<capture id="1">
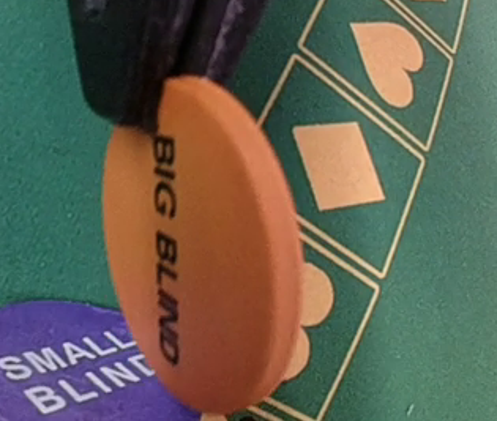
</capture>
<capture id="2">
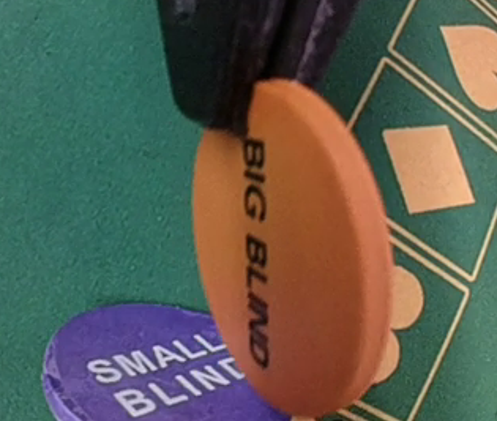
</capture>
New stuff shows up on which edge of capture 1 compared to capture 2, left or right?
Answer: Right.
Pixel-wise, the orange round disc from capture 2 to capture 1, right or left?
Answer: Left.
